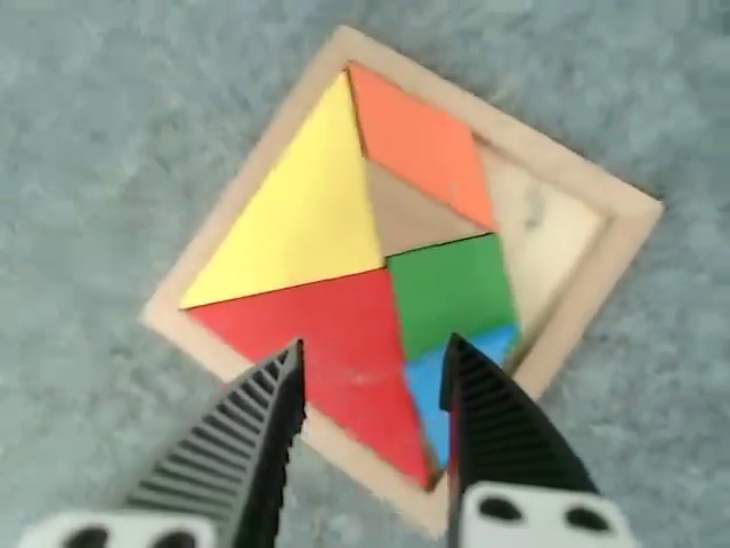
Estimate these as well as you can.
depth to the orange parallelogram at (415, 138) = 16.2 cm
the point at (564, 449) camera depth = 8.7 cm
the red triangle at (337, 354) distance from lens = 15.8 cm
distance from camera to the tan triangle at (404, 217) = 15.9 cm
